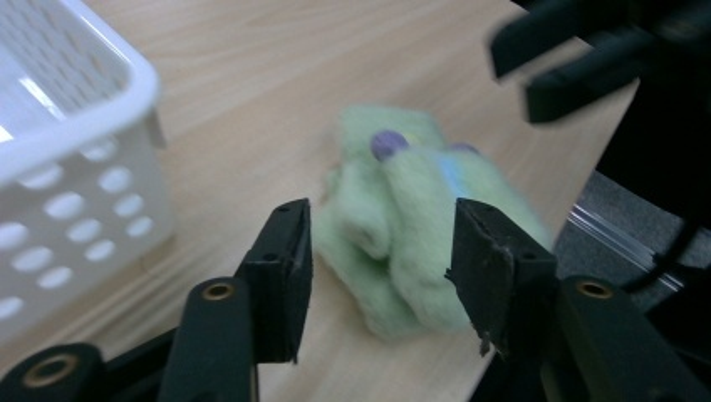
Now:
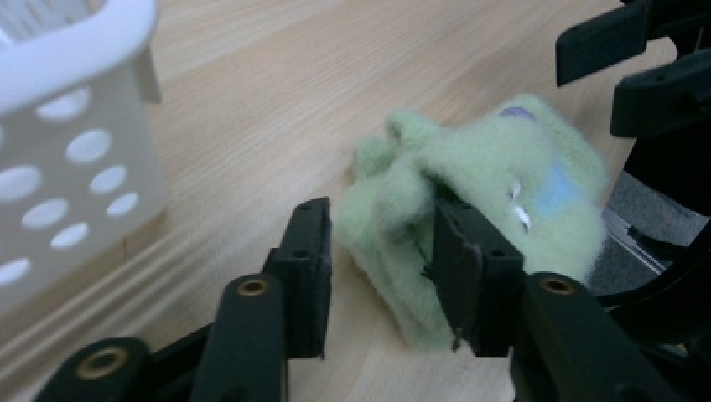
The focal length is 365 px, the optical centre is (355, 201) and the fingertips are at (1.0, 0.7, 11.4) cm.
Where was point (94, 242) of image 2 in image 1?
[119, 256]
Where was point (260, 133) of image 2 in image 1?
[253, 171]
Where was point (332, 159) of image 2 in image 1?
[312, 189]
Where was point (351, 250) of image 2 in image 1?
[325, 260]
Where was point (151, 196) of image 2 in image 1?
[162, 220]
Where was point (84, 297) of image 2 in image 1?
[108, 303]
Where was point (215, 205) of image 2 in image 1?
[215, 228]
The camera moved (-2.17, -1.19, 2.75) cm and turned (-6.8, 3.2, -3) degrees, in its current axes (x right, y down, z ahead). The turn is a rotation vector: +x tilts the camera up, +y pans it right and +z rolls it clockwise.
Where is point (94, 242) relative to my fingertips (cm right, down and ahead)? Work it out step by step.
In image 1: (119, 256)
Lens distortion: small
Without the rotation = (119, 256) rotated by (6.8, -3.2, 3) degrees = (90, 200)
Disparity in y = 200 − 242 = -42 px
Pixels from centre = 200 − 201 = -1 px
Depth = (focal length × move down − pixels from centre × move ahead) / disparity = (365 × (-1.19) − (-1) × 2.75) / (-42) = (-434.35 − (-2.75)) / (-42) = -431.6 / (-42) = 10.3 cm
Right of the camera = (x − centre x) × depth / focal length = (94 − 355) × 10.3 / 365 = -7.4 cm
Down from the camera = (y − centre y) × depth / focal length = (242 − 201) × 10.3 / 365 = 1.2 cm
From the fingertips = (right, down, depth) − fingertips = (-7.4, 1.2, 10.3) − (1.0, 0.7, 11.4) = (-8.4, 0.5, -1.1) cm
Would the fingertips close on that exact spot? no
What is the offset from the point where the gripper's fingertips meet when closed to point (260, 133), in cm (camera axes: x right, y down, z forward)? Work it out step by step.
In image 1: (253, 171)
Lens distortion: small
Without the rotation = (253, 171) rotated by (6.8, -3.2, 3) degrees = (232, 120)
Disparity in x = 232 − 260 = -28 px
Pixels from centre = 232 − 355 = -123 px
Depth = (focal length × move right − pixels from centre × move ahead) / disparity = (365 × (-2.17) − (-123) × 2.75) / (-28) = (-792.05 − (-338.25)) / (-28) = -453.8 / (-28) = 16.2 cm
Right of the camera = (x − centre x) × depth / focal length = (260 − 355) × 16.2 / 365 = -4.2 cm
Down from the camera = (y − centre y) × depth / focal length = (133 − 201) × 16.2 / 365 = -3.0 cm
From the fingertips = (right, down, depth) − fingertips = (-4.2, -3.0, 16.2) − (1.0, 0.7, 11.4) = (-5.2, -3.7, 4.8) cm
Would the fingertips close on that exact spot? no
